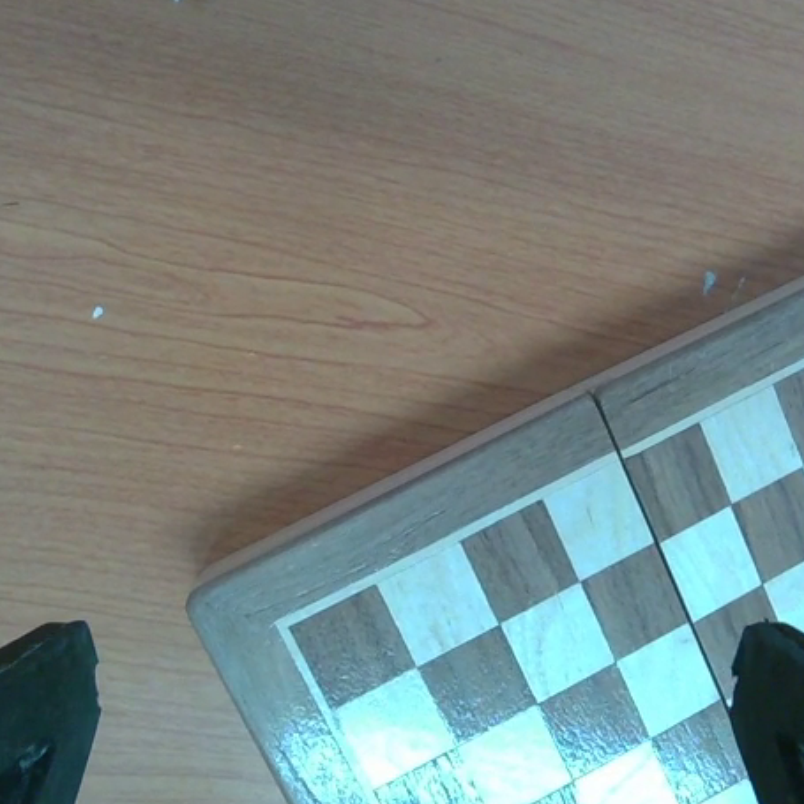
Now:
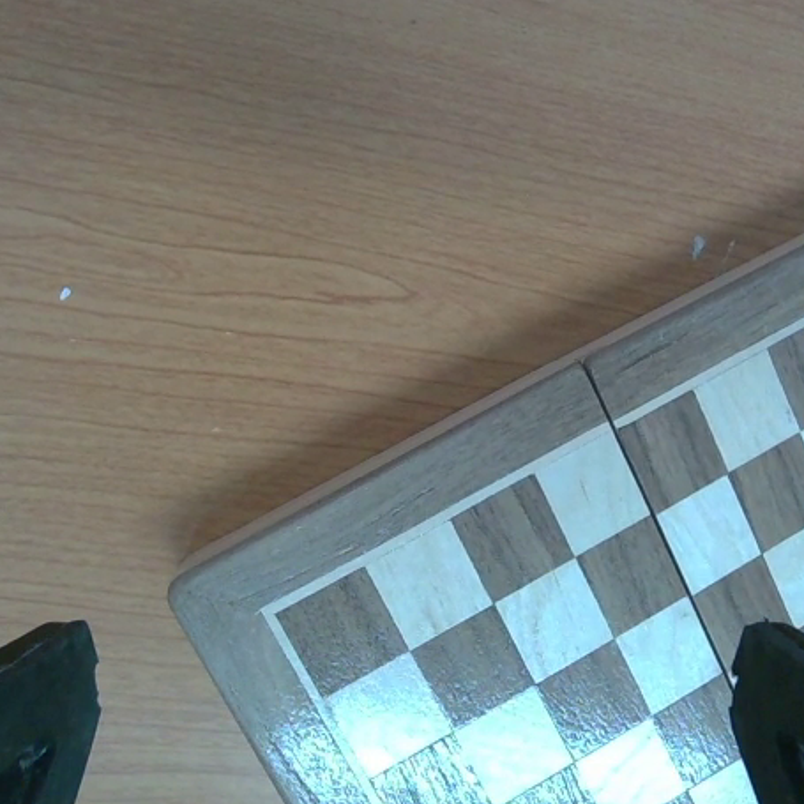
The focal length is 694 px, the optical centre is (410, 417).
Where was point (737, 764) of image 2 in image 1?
[733, 788]
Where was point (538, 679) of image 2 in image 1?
[540, 699]
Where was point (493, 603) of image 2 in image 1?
[499, 623]
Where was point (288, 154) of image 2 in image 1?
[315, 184]
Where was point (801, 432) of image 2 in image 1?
out of view
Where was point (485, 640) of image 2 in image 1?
[489, 659]
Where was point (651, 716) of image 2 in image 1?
[649, 739]
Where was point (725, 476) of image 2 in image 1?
[728, 507]
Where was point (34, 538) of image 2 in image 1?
[60, 545]
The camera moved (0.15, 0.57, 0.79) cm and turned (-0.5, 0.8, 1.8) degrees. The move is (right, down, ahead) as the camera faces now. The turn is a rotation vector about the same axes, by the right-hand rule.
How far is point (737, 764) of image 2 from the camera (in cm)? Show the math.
Match in image 1: (733, 788)
Lens distortion: small
Corrected for the turn = (733, 788) rotated by (0.5, -0.8, -1.8) degrees = (731, 768)
Parallax in x = 731 - 737 = -6 px, too small to triangulate
Depth by eye ≈ 23.1 cm
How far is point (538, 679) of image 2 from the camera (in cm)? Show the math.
Match in image 1: (540, 699)
Lens distortion: small
Corrected for the turn = (540, 699) rotated by (0.5, -0.8, -1.8) degrees = (538, 687)
Parallax in y = 687 - 679 = 8 px, too small to triangulate
Depth by eye ≈ 21.8 cm
